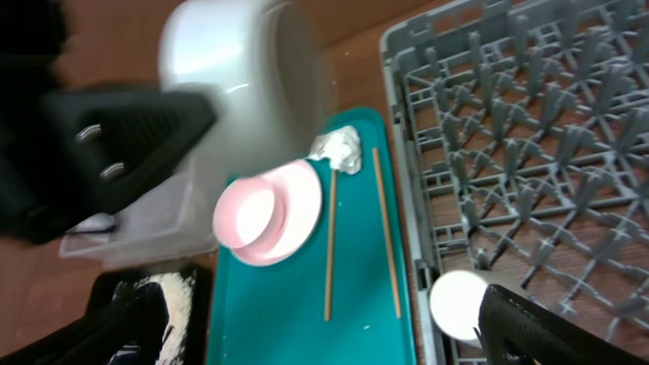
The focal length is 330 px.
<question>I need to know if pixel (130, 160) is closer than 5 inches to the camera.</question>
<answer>No.</answer>
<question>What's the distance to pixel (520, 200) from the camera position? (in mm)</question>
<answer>320 millimetres.</answer>
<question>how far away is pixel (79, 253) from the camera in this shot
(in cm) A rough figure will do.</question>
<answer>59 centimetres.</answer>
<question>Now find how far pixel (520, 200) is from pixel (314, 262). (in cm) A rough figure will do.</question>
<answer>27 centimetres.</answer>
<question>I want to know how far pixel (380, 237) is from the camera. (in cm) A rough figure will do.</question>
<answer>44 centimetres.</answer>
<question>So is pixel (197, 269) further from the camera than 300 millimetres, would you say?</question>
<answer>Yes.</answer>
